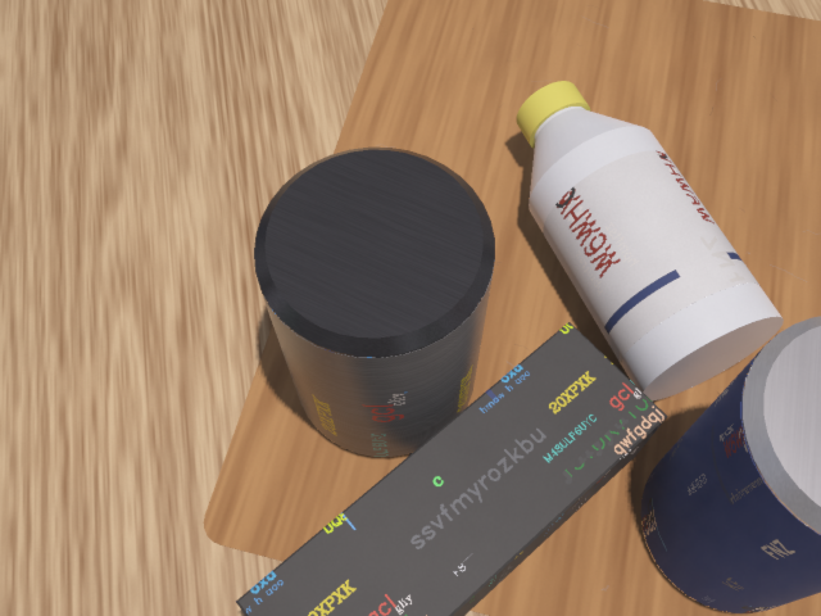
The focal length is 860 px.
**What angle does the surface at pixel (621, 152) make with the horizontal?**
2°.

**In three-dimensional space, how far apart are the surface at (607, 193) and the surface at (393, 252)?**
4.4 inches.

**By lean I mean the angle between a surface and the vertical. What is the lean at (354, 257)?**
90°.

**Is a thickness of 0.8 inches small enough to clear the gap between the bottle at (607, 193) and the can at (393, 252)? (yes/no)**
Yes.

